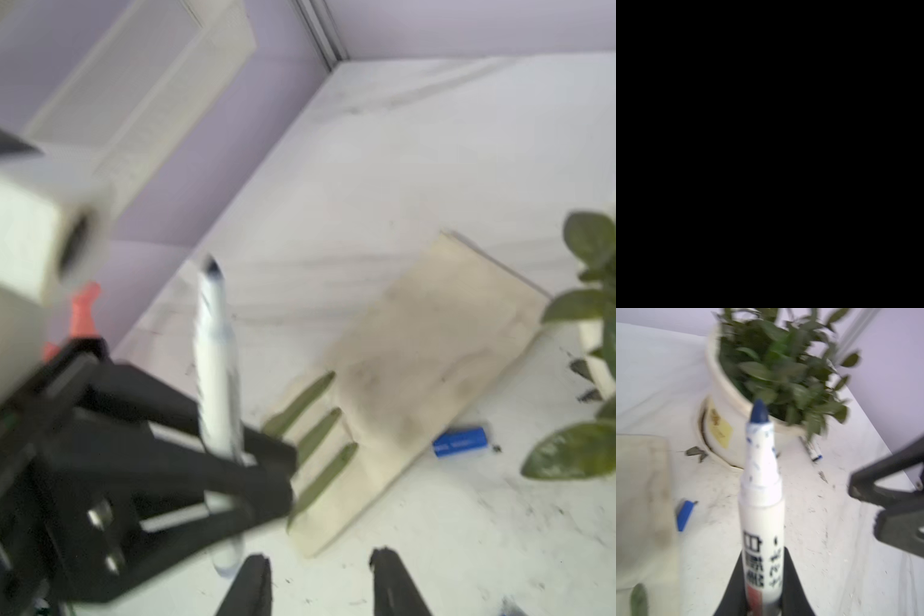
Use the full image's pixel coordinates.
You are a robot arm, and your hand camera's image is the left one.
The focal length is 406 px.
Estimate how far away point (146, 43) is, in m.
0.48
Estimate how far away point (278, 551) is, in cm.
31.4
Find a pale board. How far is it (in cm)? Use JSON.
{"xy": [420, 370], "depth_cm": 30.5}
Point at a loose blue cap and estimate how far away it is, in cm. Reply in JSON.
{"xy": [463, 443], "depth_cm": 27.0}
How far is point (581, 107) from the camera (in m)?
0.35
